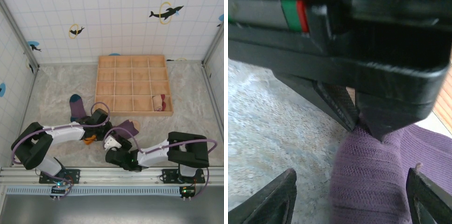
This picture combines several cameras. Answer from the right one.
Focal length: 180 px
distance camera to the purple roll seen at 370,186 - 9.3 centimeters
distance between the surface at 279,123 and the purple roll seen at 370,186 - 7.0 centimeters
the surface at 317,185 camera depth - 11.7 centimeters
range the surface at 342,104 to the surface at 234,217 - 5.4 centimeters
lens-to-surface at 387,128 distance - 6.7 centimeters
the surface at 387,128–the surface at 249,184 distance - 8.3 centimeters
